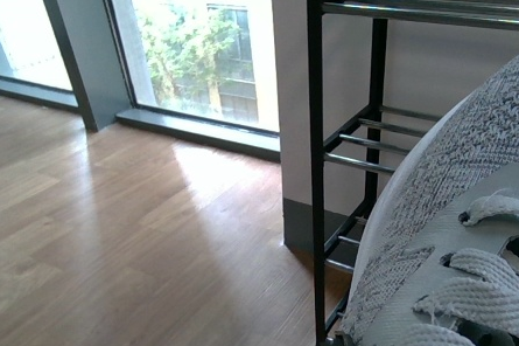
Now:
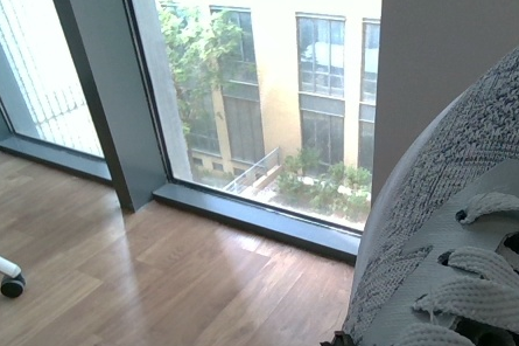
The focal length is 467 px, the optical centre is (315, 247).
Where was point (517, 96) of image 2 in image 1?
moved
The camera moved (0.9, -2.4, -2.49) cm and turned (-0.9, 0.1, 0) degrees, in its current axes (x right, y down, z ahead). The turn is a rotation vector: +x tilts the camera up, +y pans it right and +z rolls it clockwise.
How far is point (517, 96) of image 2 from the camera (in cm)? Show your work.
Match in image 1: it moved, so can't triangulate
Depth by eye ≈ 12.5 cm
